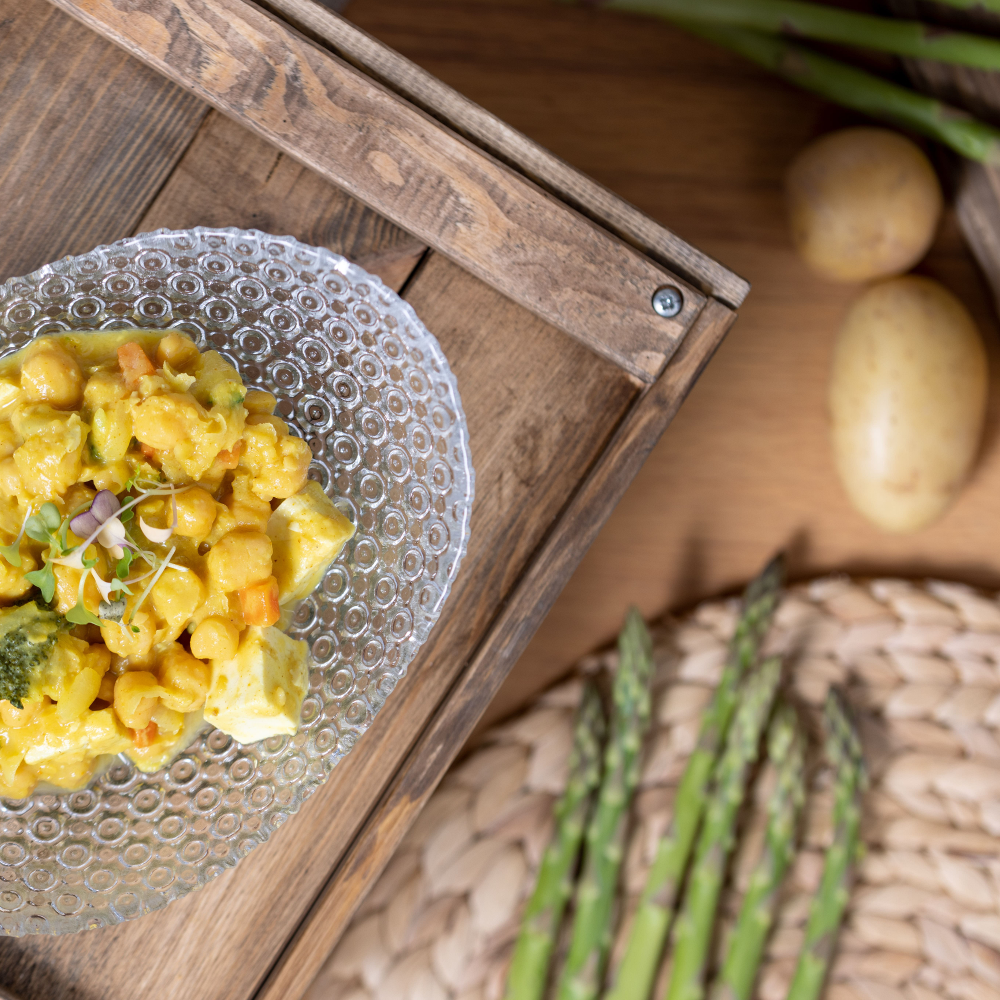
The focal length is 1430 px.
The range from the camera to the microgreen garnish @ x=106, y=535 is 28.5 cm.
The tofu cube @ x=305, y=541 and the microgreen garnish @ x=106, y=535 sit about 4.1 cm from each other.
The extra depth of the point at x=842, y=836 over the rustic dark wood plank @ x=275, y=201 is 7.9 cm.
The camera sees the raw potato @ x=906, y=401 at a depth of 42.0 cm.
